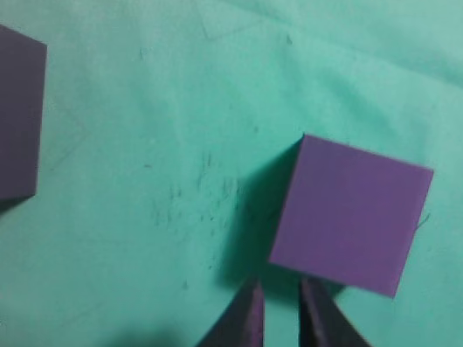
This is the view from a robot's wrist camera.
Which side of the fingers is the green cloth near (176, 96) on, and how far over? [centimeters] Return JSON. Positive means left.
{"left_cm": 5.0}
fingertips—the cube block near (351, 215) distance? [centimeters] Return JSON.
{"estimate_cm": 6.4}
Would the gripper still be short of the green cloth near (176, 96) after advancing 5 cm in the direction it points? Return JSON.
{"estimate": true}
